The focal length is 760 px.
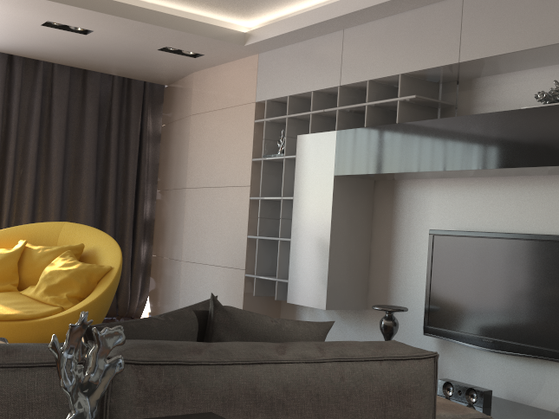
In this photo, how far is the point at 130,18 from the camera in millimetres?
5641

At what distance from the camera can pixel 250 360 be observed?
2.12 meters

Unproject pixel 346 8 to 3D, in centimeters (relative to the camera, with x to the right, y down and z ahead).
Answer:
(45, -133, 509)

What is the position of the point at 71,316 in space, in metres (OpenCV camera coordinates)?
(-1.40, 0.72, 5.20)

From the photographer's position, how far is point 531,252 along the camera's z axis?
13.9 ft

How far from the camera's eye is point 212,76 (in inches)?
277

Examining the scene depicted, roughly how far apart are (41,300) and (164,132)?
124 inches

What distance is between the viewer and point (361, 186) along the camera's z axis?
5.57 metres

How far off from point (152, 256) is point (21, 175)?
161 cm

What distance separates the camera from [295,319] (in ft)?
20.8

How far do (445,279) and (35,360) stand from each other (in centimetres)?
333

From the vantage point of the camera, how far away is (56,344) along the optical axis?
4.59ft

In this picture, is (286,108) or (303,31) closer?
(303,31)

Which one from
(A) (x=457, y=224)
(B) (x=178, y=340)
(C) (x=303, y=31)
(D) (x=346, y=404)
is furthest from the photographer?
(C) (x=303, y=31)

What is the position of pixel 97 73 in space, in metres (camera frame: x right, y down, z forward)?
(-1.81, -1.36, 7.79)

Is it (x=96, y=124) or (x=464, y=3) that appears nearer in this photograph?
(x=464, y=3)

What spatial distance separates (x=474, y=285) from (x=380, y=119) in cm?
136

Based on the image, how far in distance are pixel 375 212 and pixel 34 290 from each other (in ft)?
8.22

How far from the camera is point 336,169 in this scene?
213 inches

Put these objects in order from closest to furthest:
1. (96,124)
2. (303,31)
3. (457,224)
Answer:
(457,224), (303,31), (96,124)

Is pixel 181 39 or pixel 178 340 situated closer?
pixel 178 340

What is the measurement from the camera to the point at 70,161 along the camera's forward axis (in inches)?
306

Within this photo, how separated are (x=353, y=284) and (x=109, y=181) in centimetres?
340
